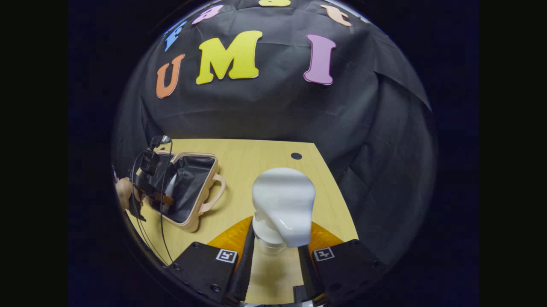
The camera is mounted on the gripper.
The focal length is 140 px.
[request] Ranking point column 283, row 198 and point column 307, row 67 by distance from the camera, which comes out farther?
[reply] point column 307, row 67
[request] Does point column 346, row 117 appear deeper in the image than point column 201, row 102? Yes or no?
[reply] yes
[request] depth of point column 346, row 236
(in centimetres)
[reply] 36.4 centimetres
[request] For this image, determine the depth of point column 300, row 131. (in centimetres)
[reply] 77.6 centimetres
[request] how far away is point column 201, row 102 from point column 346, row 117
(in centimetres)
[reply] 83.4 centimetres
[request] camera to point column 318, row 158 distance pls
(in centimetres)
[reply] 70.8 centimetres
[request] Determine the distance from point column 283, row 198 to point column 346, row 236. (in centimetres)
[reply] 44.7 centimetres
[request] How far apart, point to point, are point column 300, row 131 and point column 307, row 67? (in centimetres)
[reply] 41.5 centimetres
